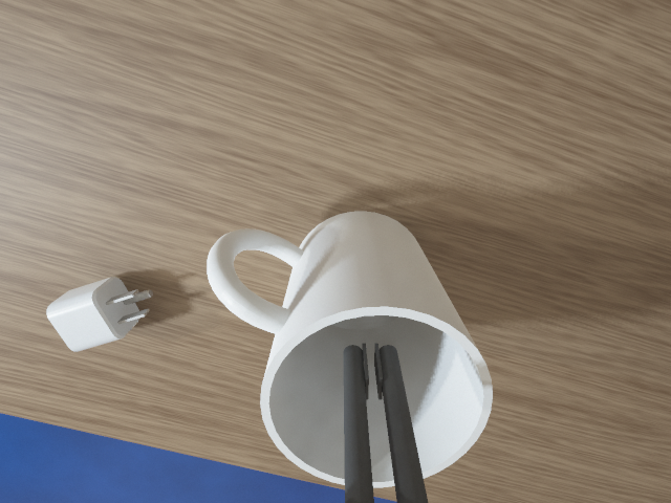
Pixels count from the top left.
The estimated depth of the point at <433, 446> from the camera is 0.145 m.
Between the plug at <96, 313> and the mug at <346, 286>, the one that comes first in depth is the mug.
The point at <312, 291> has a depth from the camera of 0.136 m.
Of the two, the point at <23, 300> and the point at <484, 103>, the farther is the point at <23, 300>.
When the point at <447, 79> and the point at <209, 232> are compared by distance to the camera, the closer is the point at <447, 79>.
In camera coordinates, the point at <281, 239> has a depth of 0.189 m.
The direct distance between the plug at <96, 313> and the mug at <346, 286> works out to 0.152 m.
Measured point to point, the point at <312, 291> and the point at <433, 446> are 0.075 m apart.
